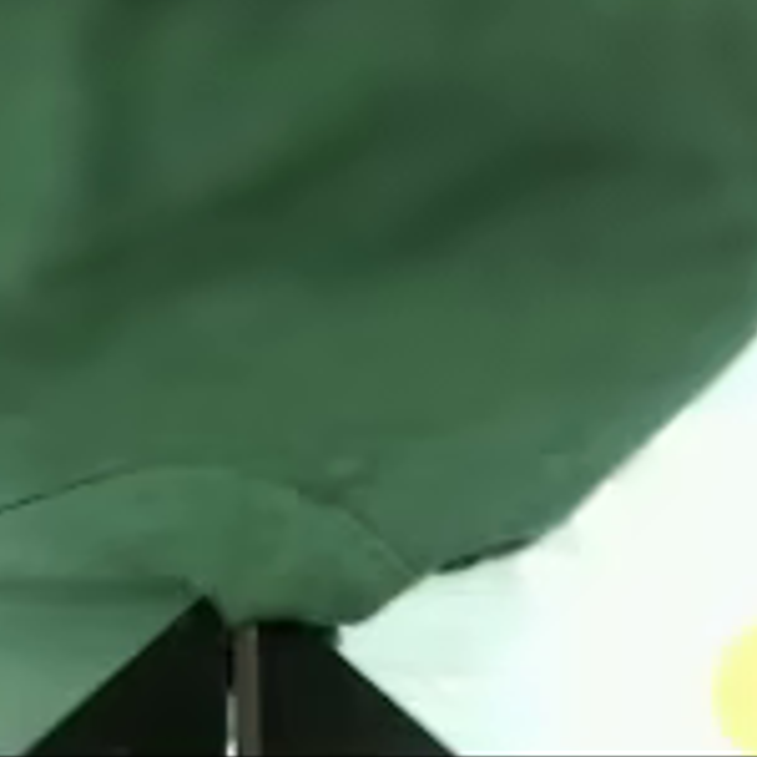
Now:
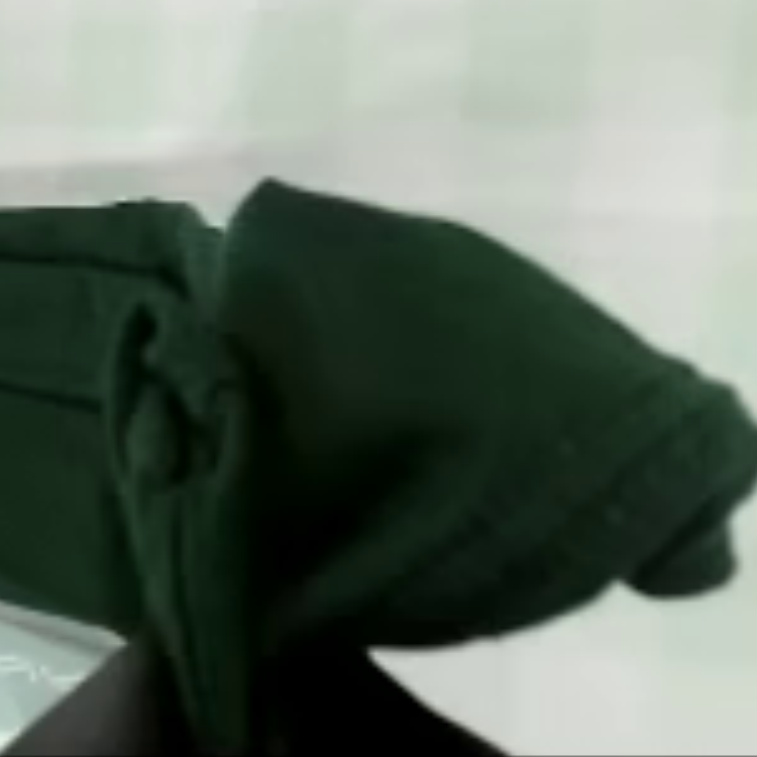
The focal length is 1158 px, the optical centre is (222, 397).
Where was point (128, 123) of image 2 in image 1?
out of view
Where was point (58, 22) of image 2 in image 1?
out of view
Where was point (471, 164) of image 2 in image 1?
out of view
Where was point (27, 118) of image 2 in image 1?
out of view
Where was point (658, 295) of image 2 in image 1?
out of view
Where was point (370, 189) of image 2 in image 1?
out of view
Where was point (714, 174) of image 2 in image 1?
out of view
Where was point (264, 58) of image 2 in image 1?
out of view
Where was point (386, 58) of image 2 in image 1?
out of view
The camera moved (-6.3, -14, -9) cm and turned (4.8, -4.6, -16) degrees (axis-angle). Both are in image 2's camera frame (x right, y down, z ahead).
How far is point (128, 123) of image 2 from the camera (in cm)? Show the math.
Same point in image 1: out of view, so can't triangulate
Depth ≈ 43.7 cm
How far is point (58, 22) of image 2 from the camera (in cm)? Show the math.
Same point in image 1: out of view, so can't triangulate
Depth ≈ 45.3 cm
